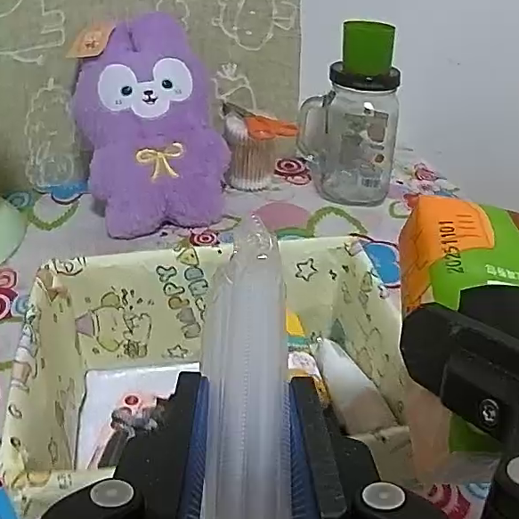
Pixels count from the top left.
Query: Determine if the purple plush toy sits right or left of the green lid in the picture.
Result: Left.
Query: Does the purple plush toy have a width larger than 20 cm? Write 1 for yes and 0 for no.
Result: 0
